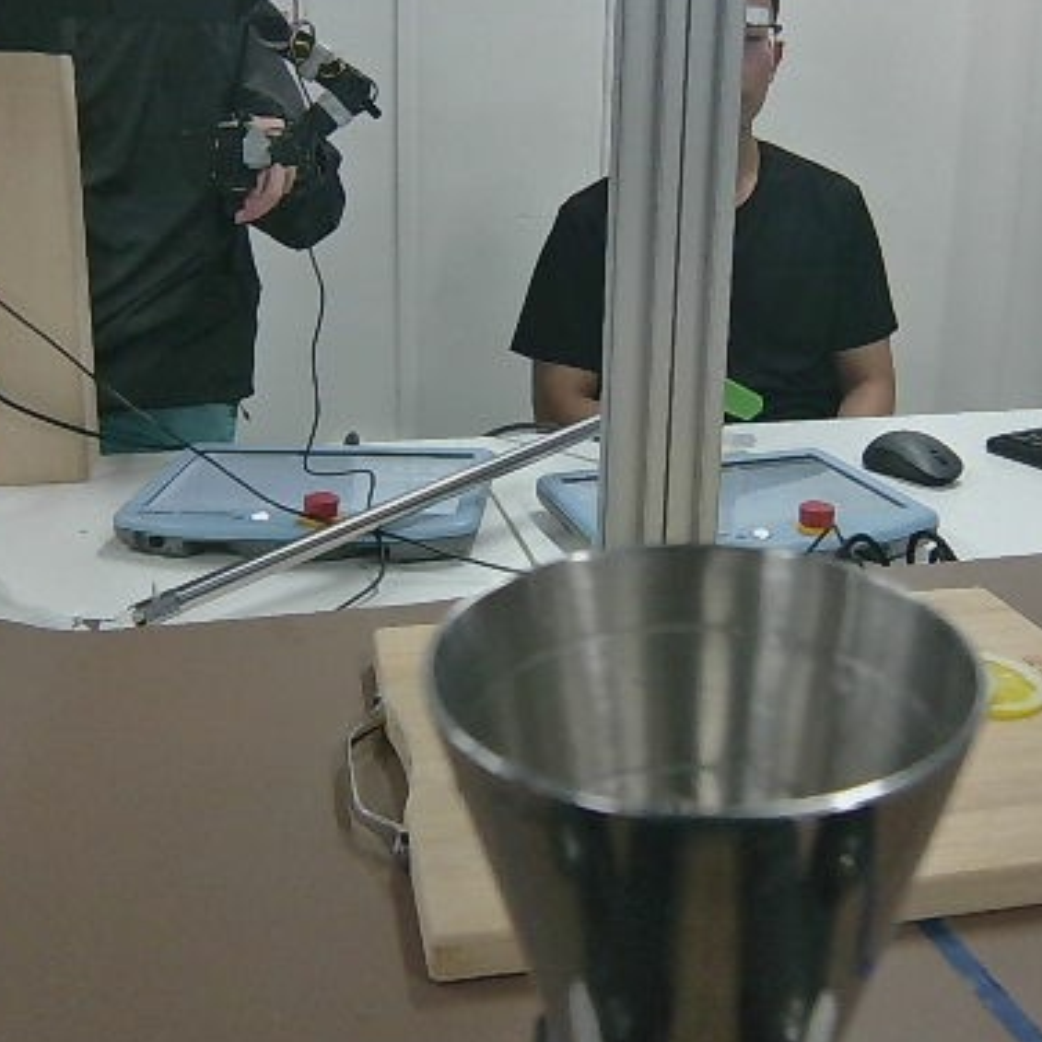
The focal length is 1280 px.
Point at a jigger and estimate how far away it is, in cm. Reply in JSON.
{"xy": [706, 742], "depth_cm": 14.0}
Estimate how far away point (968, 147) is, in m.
2.891
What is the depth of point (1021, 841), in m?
0.460
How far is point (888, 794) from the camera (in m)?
0.095
